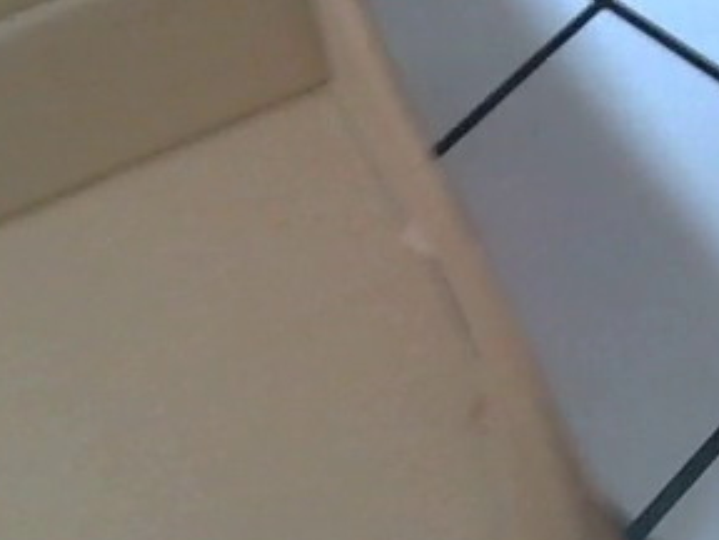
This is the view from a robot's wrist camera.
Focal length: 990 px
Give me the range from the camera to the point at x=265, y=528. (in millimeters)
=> The depth is 221 mm.
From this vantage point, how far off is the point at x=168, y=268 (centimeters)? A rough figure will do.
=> I'd estimate 26 cm.
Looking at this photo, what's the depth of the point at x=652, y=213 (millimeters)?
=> The camera is 226 mm from the point at x=652, y=213.
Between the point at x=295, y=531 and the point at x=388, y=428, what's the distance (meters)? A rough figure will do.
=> It comes to 0.03 m.
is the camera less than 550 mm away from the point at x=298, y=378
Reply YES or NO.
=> YES.
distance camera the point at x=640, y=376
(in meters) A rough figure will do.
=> About 0.21 m from the camera.
